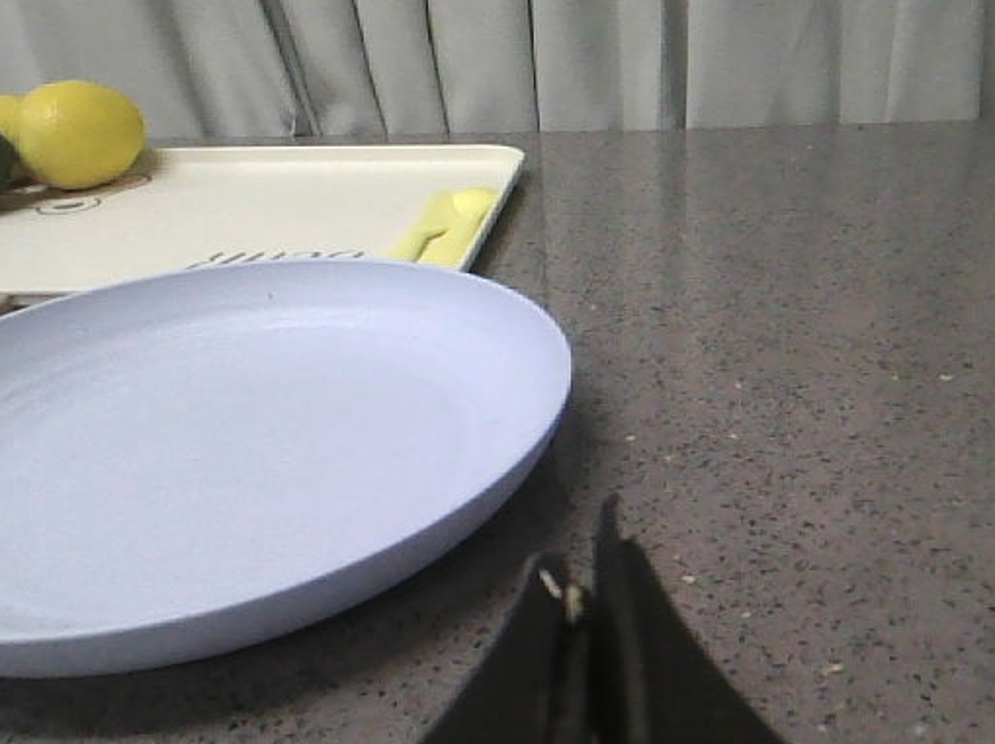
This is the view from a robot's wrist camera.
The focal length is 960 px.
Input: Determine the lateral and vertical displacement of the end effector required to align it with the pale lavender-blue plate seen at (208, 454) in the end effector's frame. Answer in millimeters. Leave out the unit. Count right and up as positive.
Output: (-121, -67)
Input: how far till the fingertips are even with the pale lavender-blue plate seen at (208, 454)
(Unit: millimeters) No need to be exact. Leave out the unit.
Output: 183
